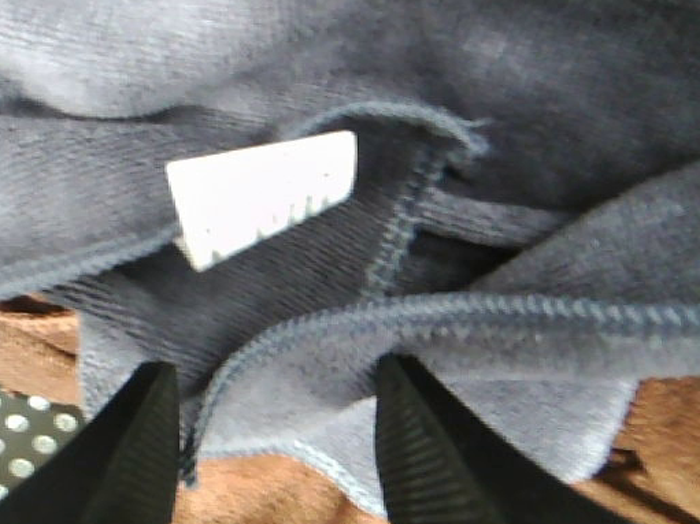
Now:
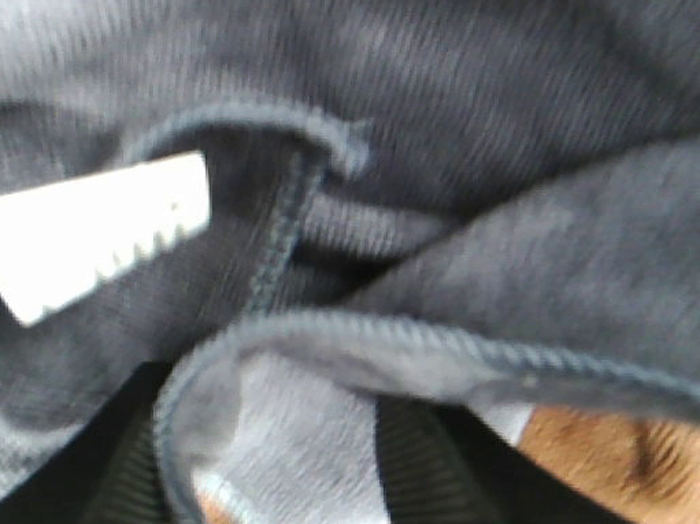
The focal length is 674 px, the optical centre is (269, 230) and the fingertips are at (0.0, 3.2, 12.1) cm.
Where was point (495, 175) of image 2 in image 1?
[605, 174]
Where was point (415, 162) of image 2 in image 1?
[529, 161]
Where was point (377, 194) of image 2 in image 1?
[491, 191]
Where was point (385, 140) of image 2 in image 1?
[502, 141]
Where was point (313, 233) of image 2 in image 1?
[431, 225]
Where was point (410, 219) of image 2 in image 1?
[522, 214]
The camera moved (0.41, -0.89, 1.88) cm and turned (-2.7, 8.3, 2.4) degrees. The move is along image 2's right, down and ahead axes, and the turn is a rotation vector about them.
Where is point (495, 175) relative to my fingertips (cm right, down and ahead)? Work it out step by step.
Match in image 1: (605, 174)
Lens distortion: small
Corrected for the turn = (605, 174) rotated by (2.7, -8.3, -2.4) degrees = (489, 135)
Disparity in y = 135 − 175 = -40 px
Pixels from centre = 135 − 230 = -95 px
Depth = (focal length × move down − pixels from centre × move ahead) ÷ disparity = (674 × (-0.89) − (-95) × 1.88) ÷ (-40) = (-599.86 − (-178.6)) ÷ (-40) = -421.26 ÷ (-40) = 10.5 cm
Right of the camera = (x − centre x) × depth ÷ focal length = (495 − 269) × 10.5 ÷ 674 = 3.5 cm
Down from the camera = (y − centre y) × depth ÷ focal length = (175 − 230) × 10.5 ÷ 674 = -0.9 cm
From the fingertips = (right, down, depth) − fingertips = (3.5, -0.9, 10.5) − (0.0, 3.2, 12.1) = (3.5, -4.1, -1.6) cm
Between the fingers? no
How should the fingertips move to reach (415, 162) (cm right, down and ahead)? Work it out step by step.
Match in image 1: (529, 161)
Lens distortion: small
Corrected for the turn = (529, 161) rotated by (2.7, -8.3, -2.4) degrees = (420, 124)
Disparity in y = 124 − 162 = -38 px
Pixels from centre = 124 − 230 = -106 px
Depth = (focal length × move down − pixels from centre × move ahead) ÷ disparity = (674 × (-0.89) − (-106) × 1.88) ÷ (-38) = (-599.86 − (-199.28)) ÷ (-38) = -400.58 ÷ (-38) = 10.5 cm
Right of the camera = (x − centre x) × depth ÷ focal length = (415 − 269) × 10.5 ÷ 674 = 2.3 cm
Down from the camera = (y − centre y) × depth ÷ focal length = (162 − 230) × 10.5 ÷ 674 = -1.1 cm
From the fingertips = (right, down, depth) − fingertips = (2.3, -1.1, 10.5) − (0.0, 3.2, 12.1) = (2.3, -4.3, -1.6) cm
Between the fingers? no
